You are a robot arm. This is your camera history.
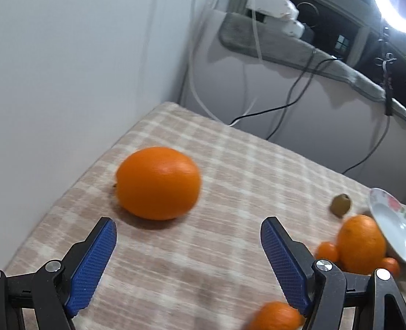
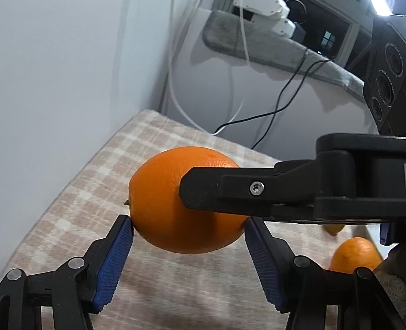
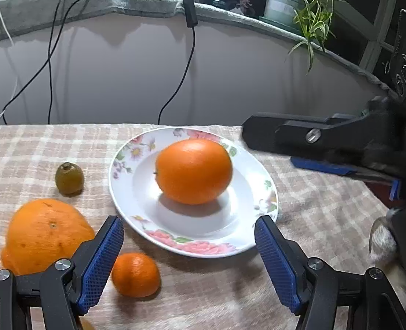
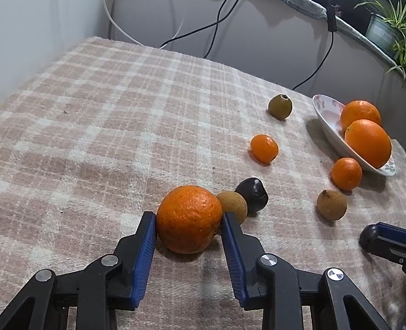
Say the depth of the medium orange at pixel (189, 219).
10.6 cm.
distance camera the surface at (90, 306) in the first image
11.8 cm.
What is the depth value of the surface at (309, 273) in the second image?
7.0 cm.
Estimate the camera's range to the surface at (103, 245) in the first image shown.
9.4 cm.
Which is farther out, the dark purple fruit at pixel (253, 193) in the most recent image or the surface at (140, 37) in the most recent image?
The surface at (140, 37) in the most recent image.
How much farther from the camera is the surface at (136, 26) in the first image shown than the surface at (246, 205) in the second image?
11.6 cm.
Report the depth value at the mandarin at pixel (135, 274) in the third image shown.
13.9 cm.
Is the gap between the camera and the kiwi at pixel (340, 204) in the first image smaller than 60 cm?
Yes.
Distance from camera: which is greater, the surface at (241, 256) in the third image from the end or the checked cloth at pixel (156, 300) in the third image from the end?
The surface at (241, 256) in the third image from the end.
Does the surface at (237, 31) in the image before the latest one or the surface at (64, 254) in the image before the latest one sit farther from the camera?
The surface at (237, 31) in the image before the latest one.
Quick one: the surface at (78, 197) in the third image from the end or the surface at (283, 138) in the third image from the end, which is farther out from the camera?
The surface at (283, 138) in the third image from the end.
